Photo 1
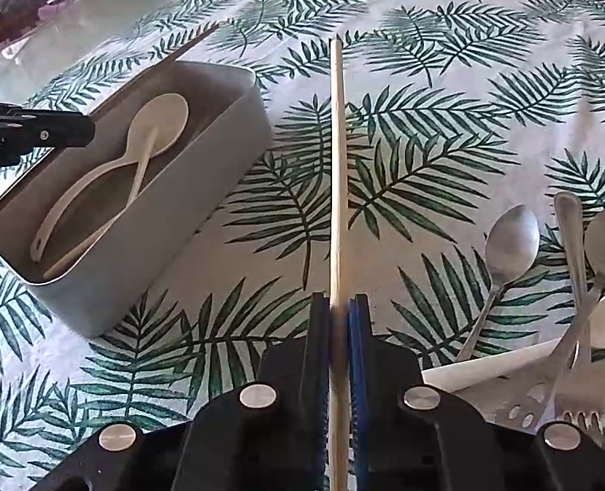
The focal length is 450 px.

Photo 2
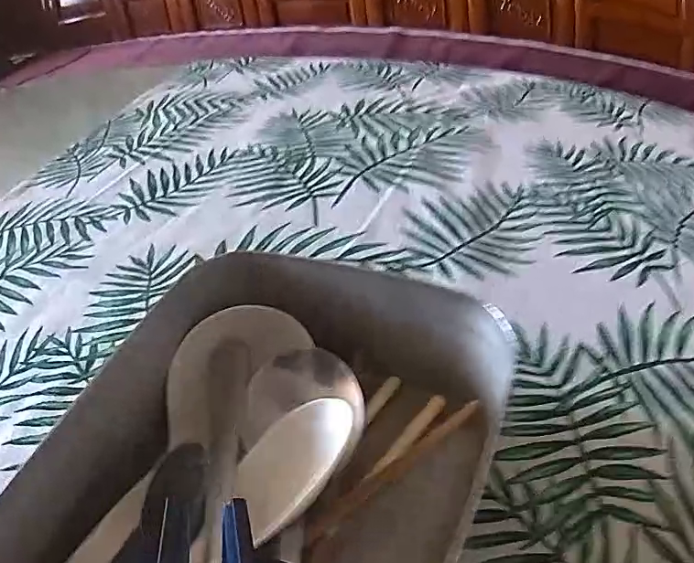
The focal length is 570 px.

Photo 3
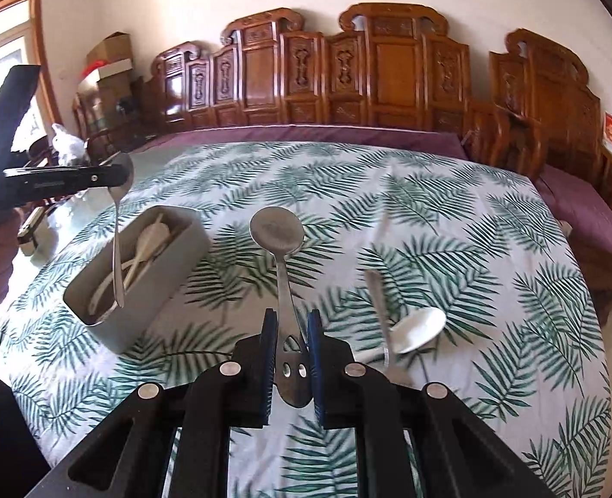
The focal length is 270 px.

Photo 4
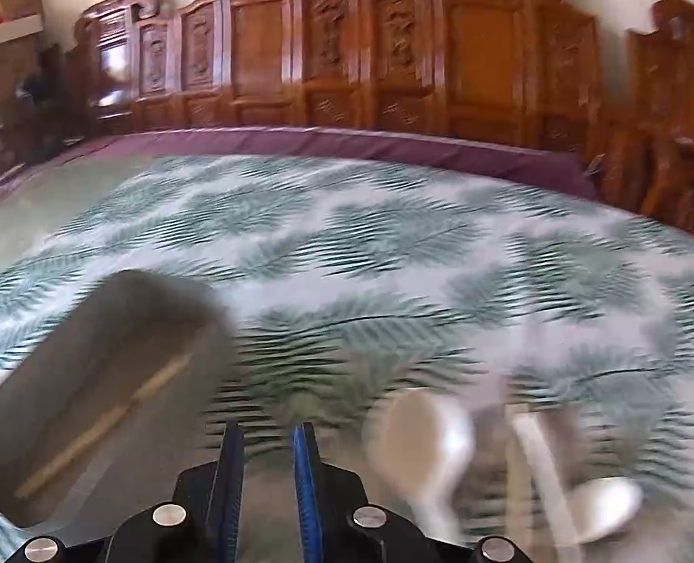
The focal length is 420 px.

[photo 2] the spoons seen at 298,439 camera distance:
174mm
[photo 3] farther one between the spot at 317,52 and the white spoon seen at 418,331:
the spot at 317,52
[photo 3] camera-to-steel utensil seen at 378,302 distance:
256mm
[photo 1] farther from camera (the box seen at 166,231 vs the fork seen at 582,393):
the box
